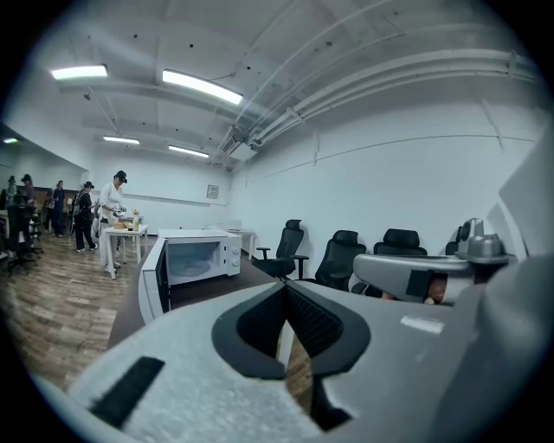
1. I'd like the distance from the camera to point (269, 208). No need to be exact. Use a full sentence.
The range from the camera to point (269, 208) is 2.8 meters.
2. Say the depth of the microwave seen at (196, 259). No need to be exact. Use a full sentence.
In this image, the depth of the microwave seen at (196, 259) is roughly 0.8 meters.
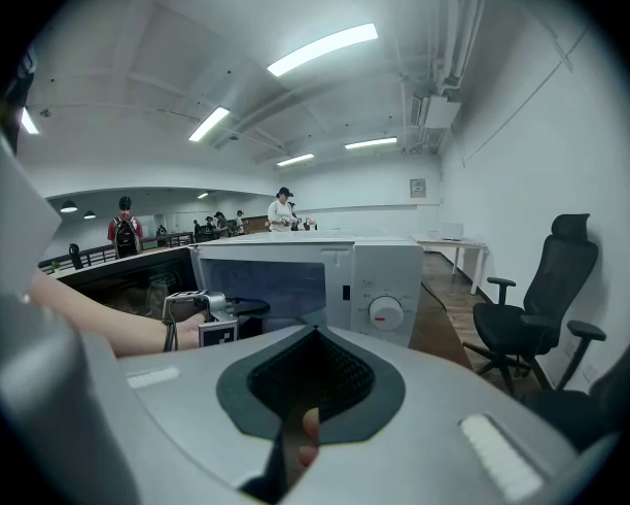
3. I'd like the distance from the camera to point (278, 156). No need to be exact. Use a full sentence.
The range from the camera to point (278, 156) is 4.4 meters.
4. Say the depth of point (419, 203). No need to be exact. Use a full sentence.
In this image, the depth of point (419, 203) is roughly 3.6 meters.
